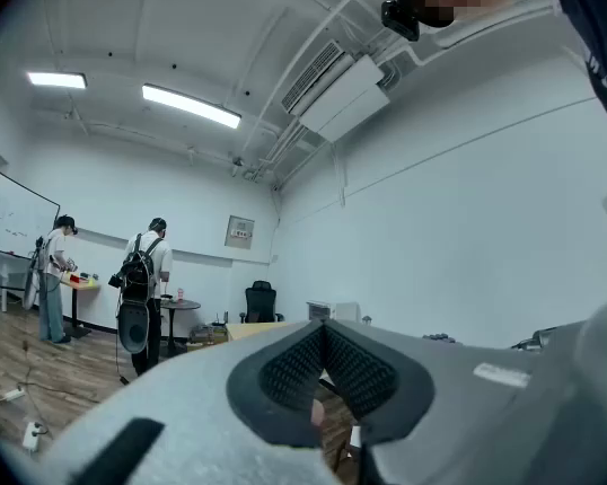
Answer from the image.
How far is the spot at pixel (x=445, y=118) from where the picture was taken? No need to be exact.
3 ft
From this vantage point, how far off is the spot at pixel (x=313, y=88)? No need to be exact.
4 ft
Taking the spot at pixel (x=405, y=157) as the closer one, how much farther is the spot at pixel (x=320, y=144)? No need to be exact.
3 ft
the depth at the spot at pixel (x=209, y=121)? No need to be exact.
7 ft
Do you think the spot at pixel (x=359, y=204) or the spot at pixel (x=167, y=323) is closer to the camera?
the spot at pixel (x=359, y=204)
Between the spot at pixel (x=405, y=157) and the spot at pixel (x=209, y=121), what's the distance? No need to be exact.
9 ft
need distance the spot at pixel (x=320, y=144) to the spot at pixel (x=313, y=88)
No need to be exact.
3 ft
